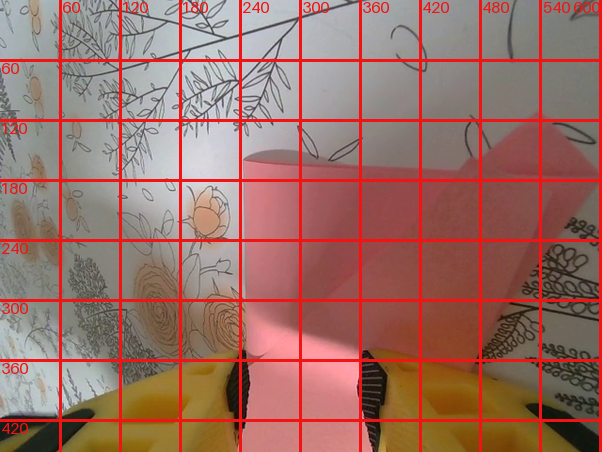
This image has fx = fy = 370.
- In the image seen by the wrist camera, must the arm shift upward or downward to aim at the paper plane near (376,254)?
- Up
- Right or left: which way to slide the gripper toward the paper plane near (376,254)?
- Right
